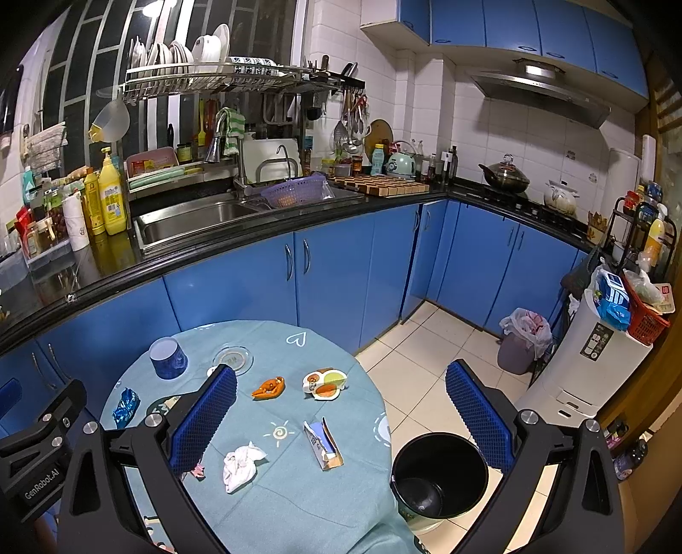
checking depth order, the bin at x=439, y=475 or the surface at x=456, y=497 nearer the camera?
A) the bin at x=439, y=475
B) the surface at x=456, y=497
B
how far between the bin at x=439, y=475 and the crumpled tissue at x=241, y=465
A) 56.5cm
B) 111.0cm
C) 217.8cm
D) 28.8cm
A
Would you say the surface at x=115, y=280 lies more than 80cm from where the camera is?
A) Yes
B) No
B
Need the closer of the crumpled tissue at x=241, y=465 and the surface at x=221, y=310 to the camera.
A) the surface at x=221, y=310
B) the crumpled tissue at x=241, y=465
B
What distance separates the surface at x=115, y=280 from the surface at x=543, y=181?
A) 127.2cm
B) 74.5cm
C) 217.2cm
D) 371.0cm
C
